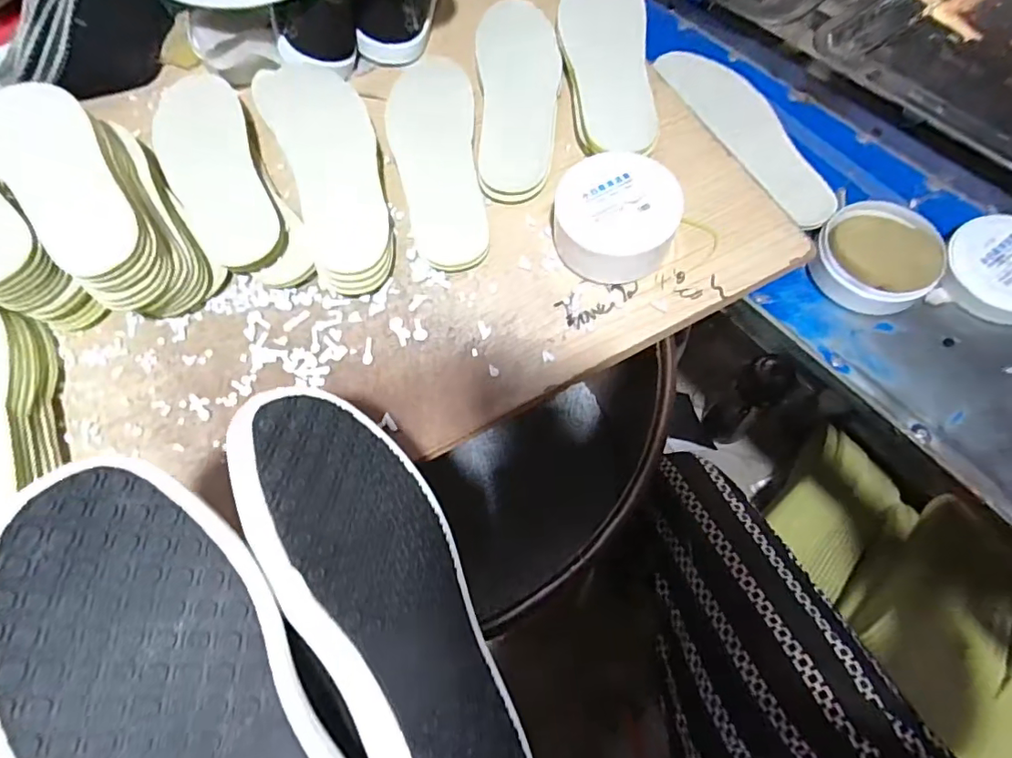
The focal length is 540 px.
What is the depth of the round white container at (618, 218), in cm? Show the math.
Edge pixels: (618, 151), (618, 284)
Real span ≈ 11.3 cm
Apparent span = 284 - 151 = 133 px
Distance = focal length · real span / apparent span = 540 · 11.3 / 133 = 45.9 cm
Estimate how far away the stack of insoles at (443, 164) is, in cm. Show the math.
Edge pixels: (423, 58), (449, 272)
Real span ≈ 20.8 cm
Apparent span = √((449 - 423)² + (272 - 58)²) = 216 px
Distance = focal length · real span / apparent span = 540 · 20.8 / 216 = 52.0 cm
